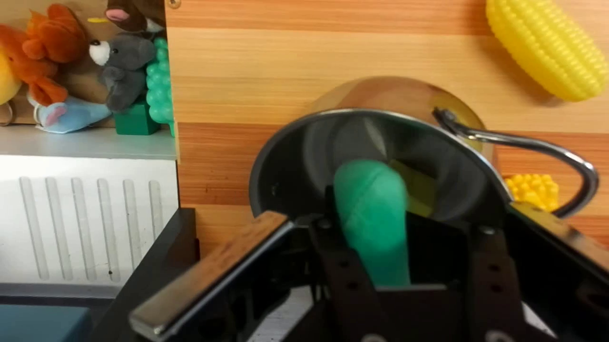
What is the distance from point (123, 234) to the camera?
0.270m

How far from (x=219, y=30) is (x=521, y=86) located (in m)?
0.203

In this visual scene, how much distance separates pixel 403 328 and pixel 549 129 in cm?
22.7

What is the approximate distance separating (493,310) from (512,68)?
0.206 meters

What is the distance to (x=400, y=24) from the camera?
22.2cm

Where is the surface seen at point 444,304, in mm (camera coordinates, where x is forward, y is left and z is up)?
(89, -36, -34)

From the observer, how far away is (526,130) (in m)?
0.243

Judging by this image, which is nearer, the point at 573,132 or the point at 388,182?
the point at 388,182

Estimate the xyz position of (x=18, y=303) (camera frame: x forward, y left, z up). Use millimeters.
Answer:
(268, 219, -102)

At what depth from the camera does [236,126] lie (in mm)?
243

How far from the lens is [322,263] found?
96 mm

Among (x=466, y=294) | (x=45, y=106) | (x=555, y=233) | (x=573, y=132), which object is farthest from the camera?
(x=45, y=106)

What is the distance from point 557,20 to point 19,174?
358 mm

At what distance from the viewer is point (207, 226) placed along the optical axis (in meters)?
0.269

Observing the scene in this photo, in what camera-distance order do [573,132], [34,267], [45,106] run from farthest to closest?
1. [45,106]
2. [34,267]
3. [573,132]

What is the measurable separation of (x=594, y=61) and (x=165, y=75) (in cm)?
30.0

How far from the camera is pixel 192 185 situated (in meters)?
0.257

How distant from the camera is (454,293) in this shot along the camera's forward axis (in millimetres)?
81

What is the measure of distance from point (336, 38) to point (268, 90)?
0.055m

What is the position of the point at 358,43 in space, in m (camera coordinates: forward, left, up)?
(0.226, -0.035, 0.083)

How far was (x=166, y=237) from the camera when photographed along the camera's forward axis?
0.232m

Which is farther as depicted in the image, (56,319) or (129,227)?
(129,227)

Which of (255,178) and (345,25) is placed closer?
(255,178)
